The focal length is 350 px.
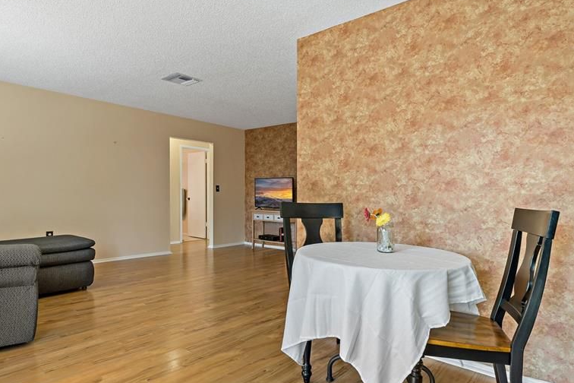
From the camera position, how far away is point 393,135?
8.70 ft

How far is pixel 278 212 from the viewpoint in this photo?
7079 millimetres

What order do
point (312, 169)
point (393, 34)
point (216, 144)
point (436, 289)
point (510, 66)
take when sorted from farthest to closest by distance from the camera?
point (216, 144)
point (312, 169)
point (393, 34)
point (510, 66)
point (436, 289)

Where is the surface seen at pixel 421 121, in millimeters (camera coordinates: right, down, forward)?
(953, -496, 2507)

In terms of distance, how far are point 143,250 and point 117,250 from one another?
0.45 metres

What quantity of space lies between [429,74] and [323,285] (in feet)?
5.52

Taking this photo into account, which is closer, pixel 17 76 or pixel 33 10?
pixel 33 10

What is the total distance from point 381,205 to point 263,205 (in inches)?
198

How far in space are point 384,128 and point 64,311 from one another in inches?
130

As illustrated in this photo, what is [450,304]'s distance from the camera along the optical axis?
168 cm

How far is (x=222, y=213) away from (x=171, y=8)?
16.9ft

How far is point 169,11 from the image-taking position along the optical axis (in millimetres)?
2816

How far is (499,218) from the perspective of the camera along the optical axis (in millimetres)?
2156

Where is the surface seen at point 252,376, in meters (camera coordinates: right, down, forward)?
(-0.21, 1.11, 2.09)

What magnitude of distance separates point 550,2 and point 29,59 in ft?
15.3

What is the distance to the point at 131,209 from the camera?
599 centimetres

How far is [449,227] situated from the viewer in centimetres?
235

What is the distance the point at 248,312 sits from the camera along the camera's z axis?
10.6ft

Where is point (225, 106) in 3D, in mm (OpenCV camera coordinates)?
(-1023, -1398, 5884)

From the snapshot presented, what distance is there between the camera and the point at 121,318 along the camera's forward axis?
306 cm

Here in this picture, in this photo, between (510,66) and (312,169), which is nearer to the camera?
(510,66)

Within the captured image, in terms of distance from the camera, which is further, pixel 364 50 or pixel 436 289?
pixel 364 50

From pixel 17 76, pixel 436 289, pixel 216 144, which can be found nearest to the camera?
pixel 436 289
